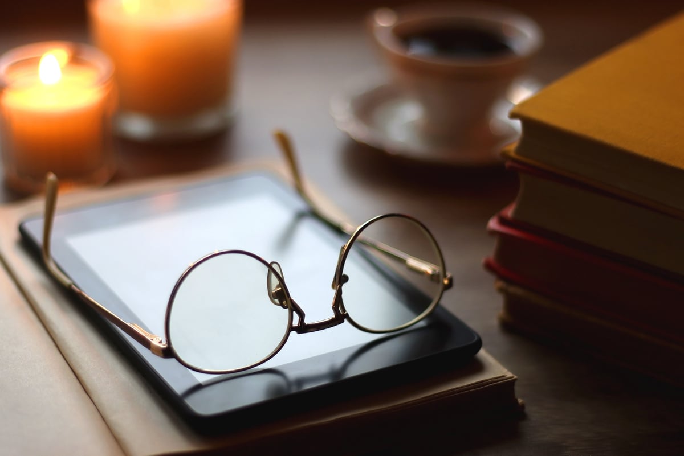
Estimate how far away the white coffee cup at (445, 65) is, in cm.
98.6
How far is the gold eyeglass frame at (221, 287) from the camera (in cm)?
79.6
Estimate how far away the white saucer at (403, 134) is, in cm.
100.8
